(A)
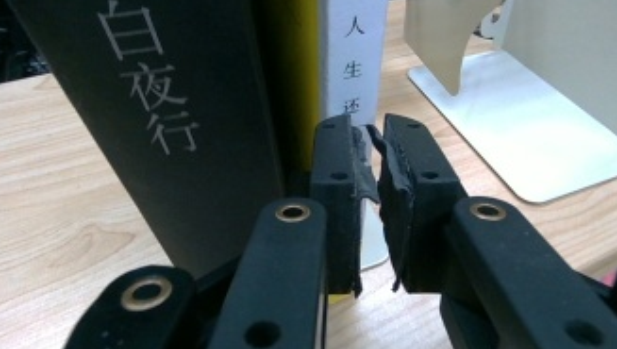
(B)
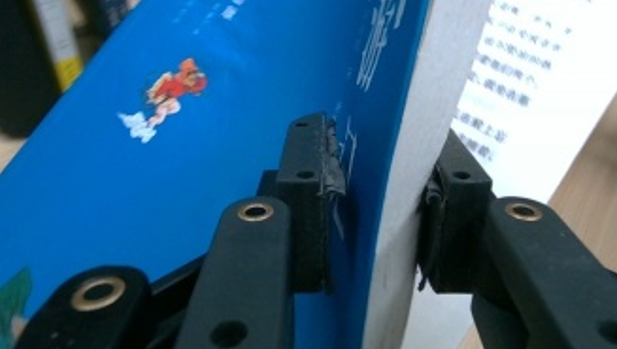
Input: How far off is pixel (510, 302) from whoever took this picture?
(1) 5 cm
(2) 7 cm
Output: 2
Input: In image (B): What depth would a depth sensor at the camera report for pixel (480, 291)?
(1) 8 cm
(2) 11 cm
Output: 1
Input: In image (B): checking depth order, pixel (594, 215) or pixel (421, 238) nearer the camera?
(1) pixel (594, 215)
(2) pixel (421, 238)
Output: 2
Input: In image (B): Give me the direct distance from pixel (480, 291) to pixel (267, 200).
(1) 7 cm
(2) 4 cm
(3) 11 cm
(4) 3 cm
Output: 2
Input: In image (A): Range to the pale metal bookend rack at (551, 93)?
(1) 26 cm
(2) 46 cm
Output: 1
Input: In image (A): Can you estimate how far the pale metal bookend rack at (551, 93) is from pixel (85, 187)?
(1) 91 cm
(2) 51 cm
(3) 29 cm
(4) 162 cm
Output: 3
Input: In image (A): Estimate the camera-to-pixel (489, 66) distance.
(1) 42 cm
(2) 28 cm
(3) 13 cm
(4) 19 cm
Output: 2
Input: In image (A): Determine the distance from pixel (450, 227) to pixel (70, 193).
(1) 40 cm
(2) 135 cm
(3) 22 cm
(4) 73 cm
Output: 3
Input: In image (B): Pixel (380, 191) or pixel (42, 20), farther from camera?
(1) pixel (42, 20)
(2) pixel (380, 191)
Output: 1
